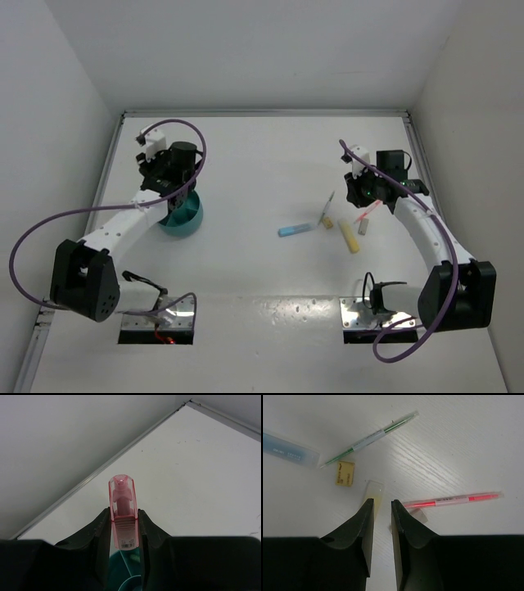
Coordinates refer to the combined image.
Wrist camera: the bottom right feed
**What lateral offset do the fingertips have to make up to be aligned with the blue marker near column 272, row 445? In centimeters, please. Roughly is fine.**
15 cm to the left, approximately.

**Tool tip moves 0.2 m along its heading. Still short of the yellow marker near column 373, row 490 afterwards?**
No.

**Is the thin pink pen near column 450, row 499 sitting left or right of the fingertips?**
Right, no doubt.

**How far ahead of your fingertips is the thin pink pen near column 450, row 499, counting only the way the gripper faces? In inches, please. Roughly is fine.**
3 in more.

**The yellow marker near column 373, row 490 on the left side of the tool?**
Yes.

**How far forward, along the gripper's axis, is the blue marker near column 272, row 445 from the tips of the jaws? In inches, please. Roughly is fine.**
5 in forward.

